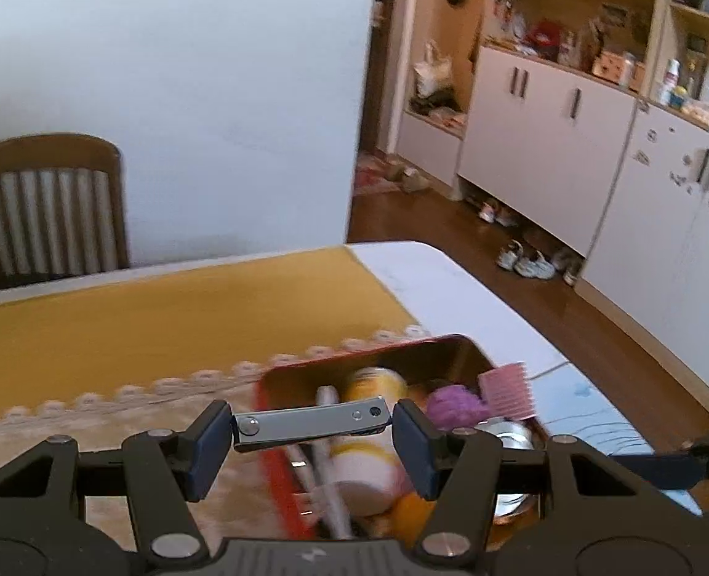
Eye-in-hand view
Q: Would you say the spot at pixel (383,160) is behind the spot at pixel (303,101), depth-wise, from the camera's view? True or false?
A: True
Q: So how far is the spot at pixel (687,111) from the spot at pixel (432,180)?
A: 5.6 ft
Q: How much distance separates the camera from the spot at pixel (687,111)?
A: 4.7 ft
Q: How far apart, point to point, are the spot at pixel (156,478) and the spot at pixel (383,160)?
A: 10.3 ft
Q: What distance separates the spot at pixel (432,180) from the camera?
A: 9.4 ft
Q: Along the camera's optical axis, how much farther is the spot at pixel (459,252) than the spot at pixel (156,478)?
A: 7.1 ft
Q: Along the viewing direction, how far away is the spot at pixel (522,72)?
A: 6.7 ft
